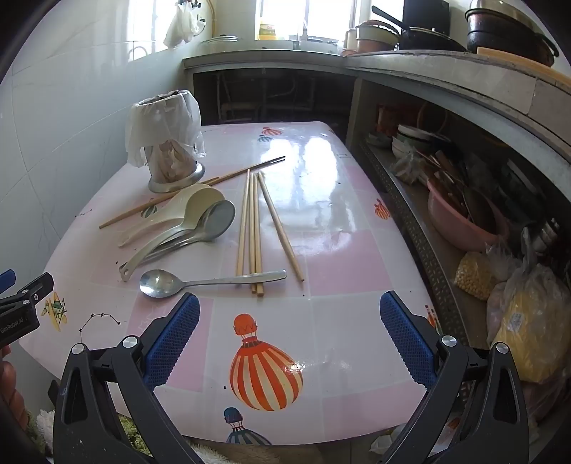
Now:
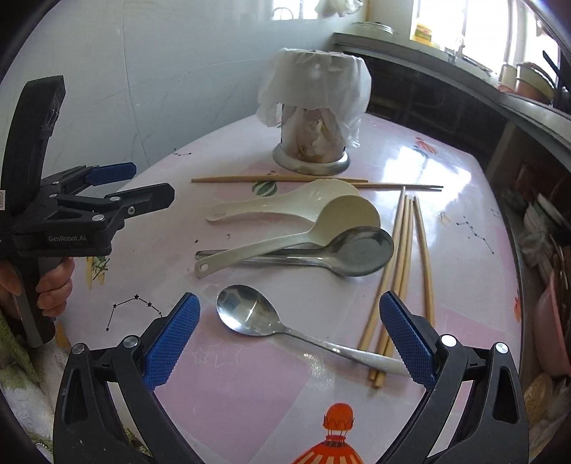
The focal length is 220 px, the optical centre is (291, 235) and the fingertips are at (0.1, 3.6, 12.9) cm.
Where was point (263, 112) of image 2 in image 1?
[132, 158]
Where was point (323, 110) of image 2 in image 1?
[170, 140]
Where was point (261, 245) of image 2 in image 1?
[153, 243]
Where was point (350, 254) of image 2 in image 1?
[210, 224]
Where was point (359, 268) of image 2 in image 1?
[218, 230]
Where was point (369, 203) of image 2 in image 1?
[214, 189]
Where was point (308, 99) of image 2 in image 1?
[158, 137]
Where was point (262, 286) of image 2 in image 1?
[164, 267]
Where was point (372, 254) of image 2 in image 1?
[223, 217]
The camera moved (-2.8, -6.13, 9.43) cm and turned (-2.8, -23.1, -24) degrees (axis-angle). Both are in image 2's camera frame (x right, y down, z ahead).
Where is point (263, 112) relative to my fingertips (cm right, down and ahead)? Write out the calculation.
Same point in image 1: (132, 158)
Lens distortion: too large to triangulate
Depth by eye: about 24.8 cm
Right of the camera: about -3.5 cm
Down from the camera: about -15.7 cm
Offset = (right, down, depth) - fingertips = (-3.5, -15.7, 24.8) - (0.1, 3.6, 12.9) = (-3.6, -19.3, 11.9) cm
Would closing now pinch that exact spot? no
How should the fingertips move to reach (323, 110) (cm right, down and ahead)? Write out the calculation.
Same point in image 1: (170, 140)
Lens distortion: too large to triangulate
Depth by eye: about 21.5 cm
Right of the camera: about 3.6 cm
Down from the camera: about -13.9 cm
Offset = (right, down, depth) - fingertips = (3.6, -13.9, 21.5) - (0.1, 3.6, 12.9) = (3.5, -17.5, 8.6) cm
Would closing now pinch that exact spot? no
